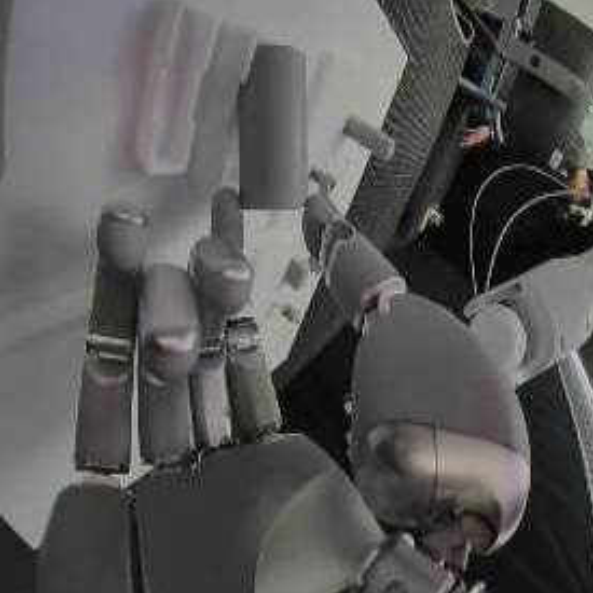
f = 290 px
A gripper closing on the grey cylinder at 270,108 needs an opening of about 0.029 meters.
